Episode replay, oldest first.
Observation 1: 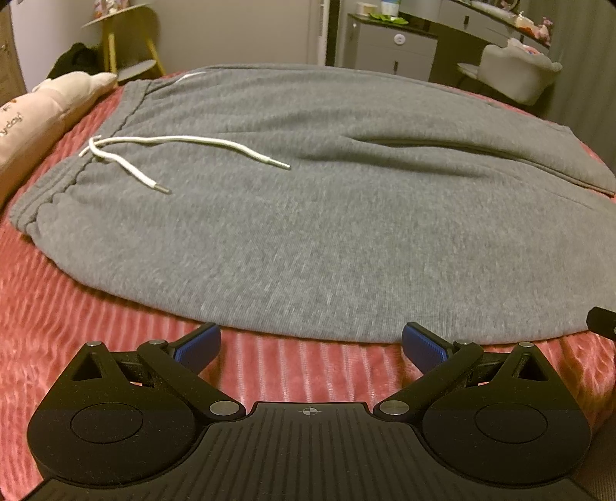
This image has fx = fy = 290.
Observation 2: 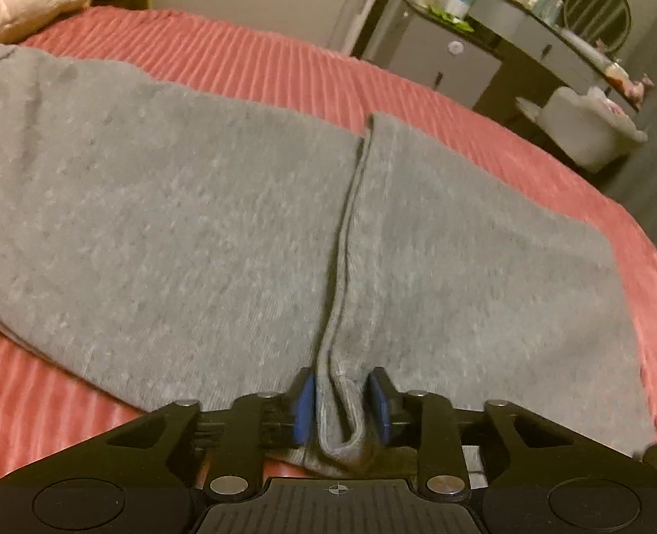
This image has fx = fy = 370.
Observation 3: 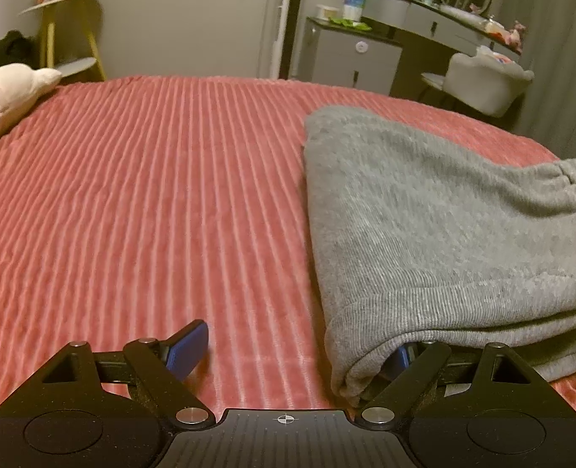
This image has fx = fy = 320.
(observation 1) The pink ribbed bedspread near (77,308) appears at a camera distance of 6 inches.
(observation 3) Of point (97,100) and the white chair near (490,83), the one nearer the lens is point (97,100).
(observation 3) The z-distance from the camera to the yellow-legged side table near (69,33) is 51 inches.
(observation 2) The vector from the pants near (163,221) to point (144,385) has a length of 4 inches.
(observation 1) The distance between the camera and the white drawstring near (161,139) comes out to 10 inches.
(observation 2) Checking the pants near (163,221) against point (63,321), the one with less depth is point (63,321).
